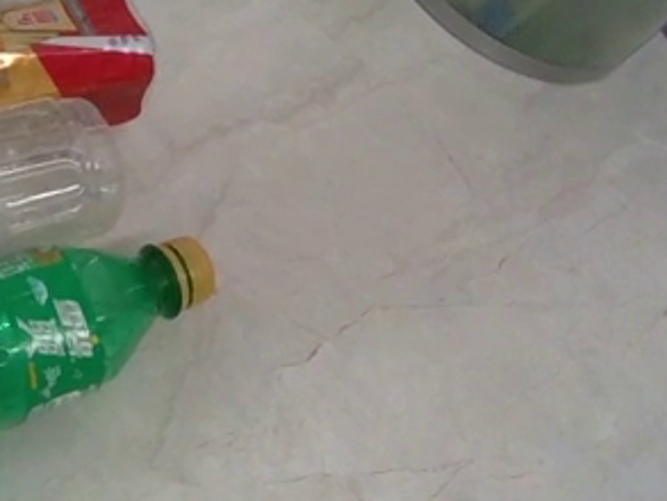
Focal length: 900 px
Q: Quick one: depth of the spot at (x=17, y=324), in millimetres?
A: 301
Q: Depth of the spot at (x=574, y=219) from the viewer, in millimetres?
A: 551
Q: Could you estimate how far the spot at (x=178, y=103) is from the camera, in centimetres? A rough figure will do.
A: 46
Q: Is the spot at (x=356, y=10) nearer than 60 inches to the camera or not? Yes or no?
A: Yes.
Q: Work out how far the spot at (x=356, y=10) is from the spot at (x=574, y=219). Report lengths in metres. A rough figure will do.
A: 0.19
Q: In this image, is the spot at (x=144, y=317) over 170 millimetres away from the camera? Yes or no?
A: Yes.
